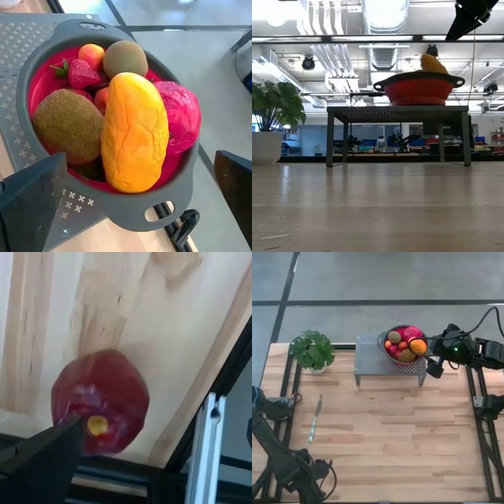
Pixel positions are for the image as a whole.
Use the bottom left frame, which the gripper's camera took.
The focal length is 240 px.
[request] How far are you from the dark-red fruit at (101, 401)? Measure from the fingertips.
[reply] About 53 mm
